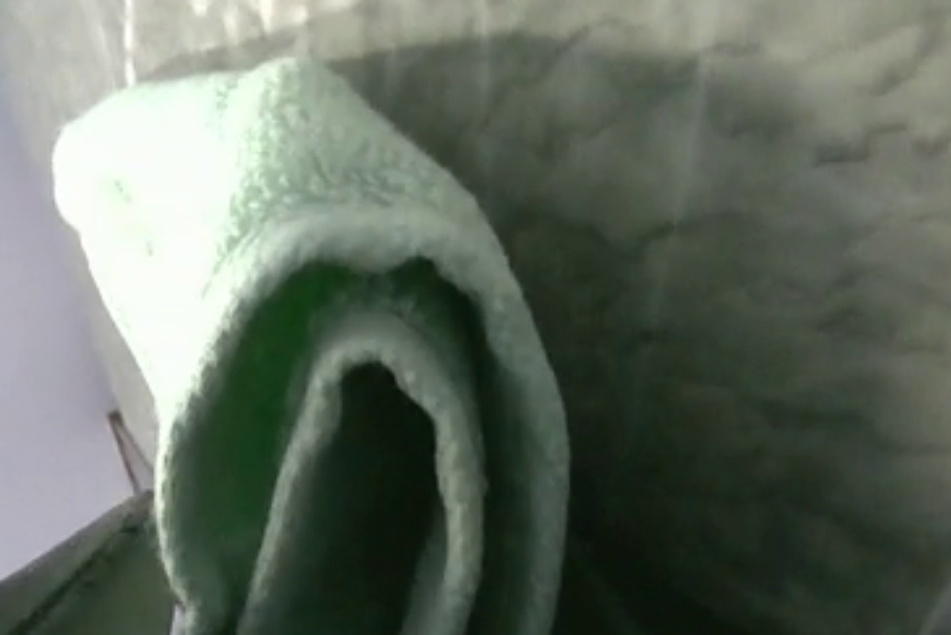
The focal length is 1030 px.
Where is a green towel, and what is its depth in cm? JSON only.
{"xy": [314, 299], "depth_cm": 8.9}
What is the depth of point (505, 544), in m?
0.094
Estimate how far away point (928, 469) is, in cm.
8.2
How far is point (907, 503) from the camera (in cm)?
8.5
